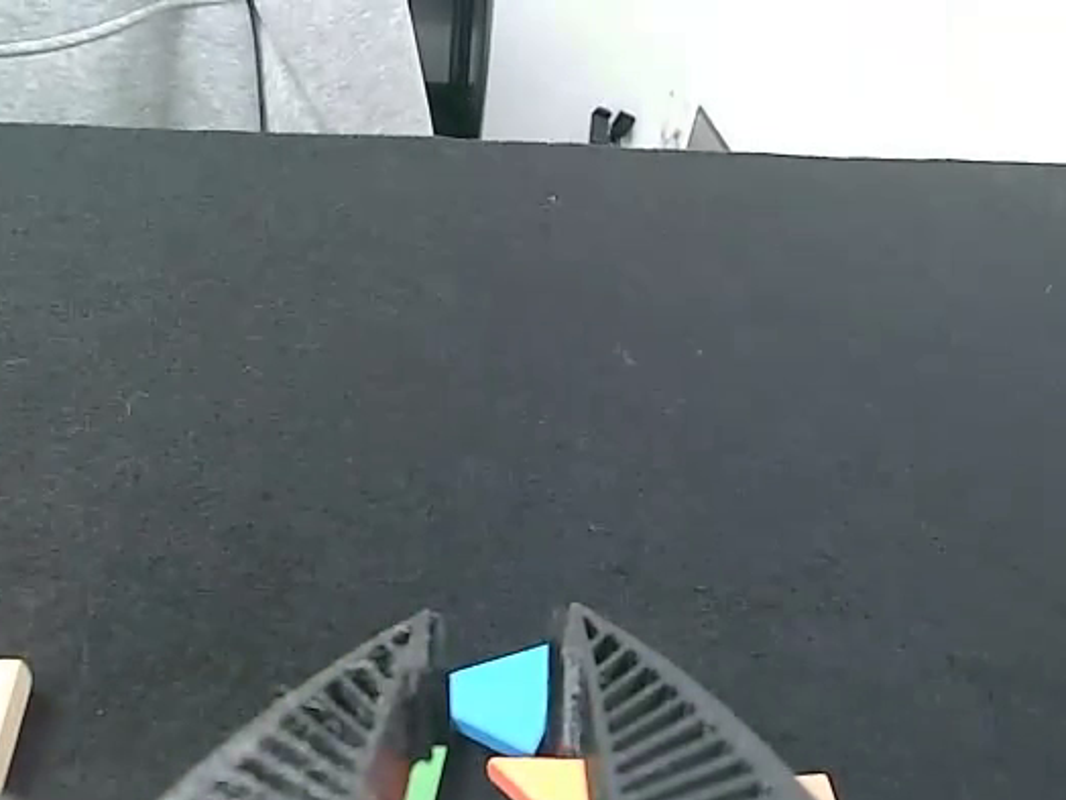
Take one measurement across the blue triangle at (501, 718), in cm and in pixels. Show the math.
Real span ~ 2.2 cm
Opposite edges: (501, 656), (501, 754)
Apparent span = 754 - 656 = 98 px
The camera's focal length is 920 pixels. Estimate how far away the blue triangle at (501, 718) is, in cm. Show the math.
Depth = focal length * real span / apparent span = 920 * 2.2 / 98 = 20.7 cm
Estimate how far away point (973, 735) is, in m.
0.226
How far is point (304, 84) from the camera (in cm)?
54.0
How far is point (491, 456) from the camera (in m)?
0.283
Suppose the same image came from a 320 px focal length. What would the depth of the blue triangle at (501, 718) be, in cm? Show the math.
Depth = focal length * real span / apparent span = 320 * 2.2 / 98 = 7.2 cm
